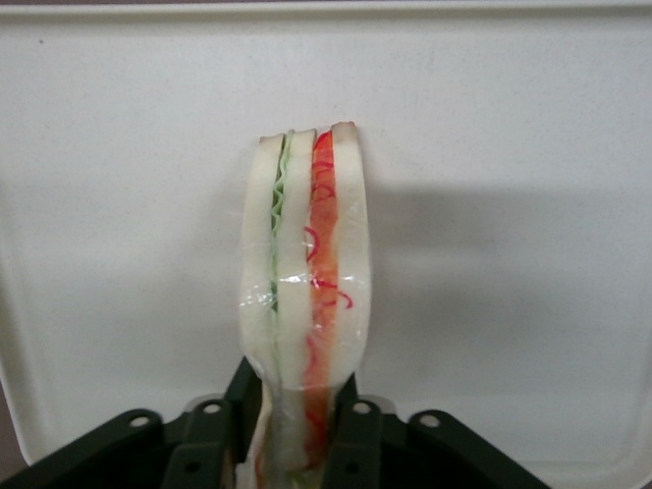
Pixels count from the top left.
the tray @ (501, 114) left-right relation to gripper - Right
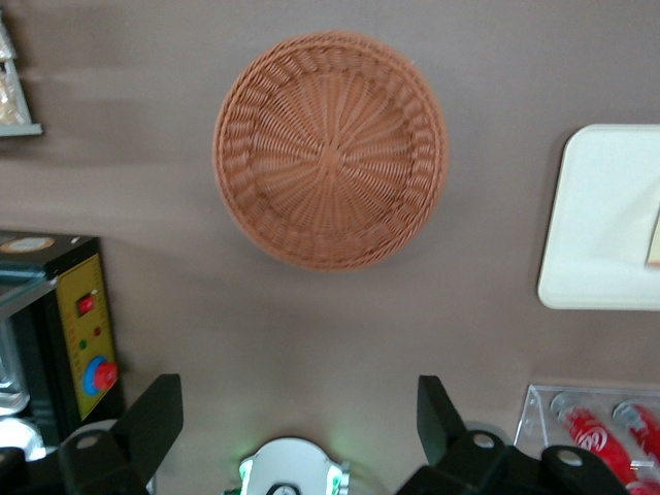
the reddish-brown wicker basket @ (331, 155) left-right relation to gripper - Right
